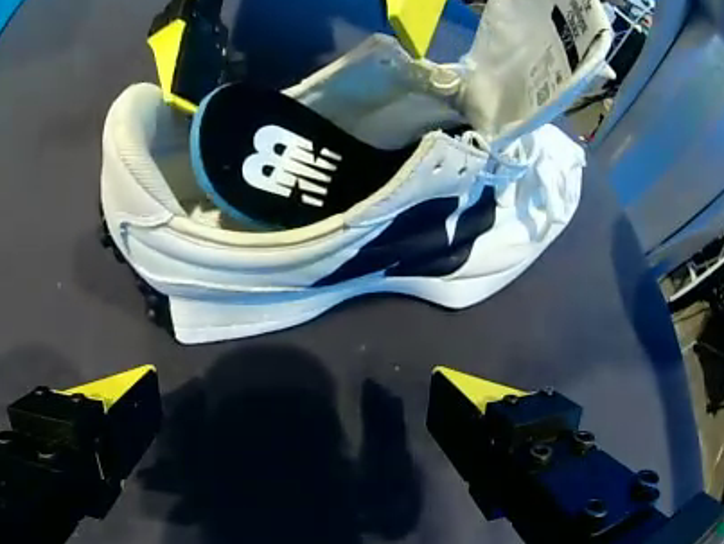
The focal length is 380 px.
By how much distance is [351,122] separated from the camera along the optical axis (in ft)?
0.559

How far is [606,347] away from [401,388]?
168 millimetres

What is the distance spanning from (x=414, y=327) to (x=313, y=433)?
0.081 meters

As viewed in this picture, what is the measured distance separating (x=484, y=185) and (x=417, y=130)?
0.150ft

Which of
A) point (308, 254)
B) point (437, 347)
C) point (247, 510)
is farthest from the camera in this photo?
point (437, 347)

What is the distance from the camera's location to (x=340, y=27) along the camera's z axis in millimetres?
330

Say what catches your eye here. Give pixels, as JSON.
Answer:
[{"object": "dark insole", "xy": [273, 158]}]

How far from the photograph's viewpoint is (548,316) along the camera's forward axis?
23.9cm

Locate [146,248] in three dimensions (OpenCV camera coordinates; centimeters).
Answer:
(-7.6, -0.7, 11.9)

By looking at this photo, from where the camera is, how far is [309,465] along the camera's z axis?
173 millimetres

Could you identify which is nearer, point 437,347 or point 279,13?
point 437,347

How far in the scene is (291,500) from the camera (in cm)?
16.4

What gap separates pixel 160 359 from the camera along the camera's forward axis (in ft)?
0.576

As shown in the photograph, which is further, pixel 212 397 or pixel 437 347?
pixel 437 347

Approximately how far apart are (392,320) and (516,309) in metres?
0.087

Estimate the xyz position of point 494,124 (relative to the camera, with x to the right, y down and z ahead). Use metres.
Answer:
(0.058, -0.060, 0.145)

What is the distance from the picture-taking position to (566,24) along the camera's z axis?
98 millimetres

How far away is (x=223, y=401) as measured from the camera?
176 mm
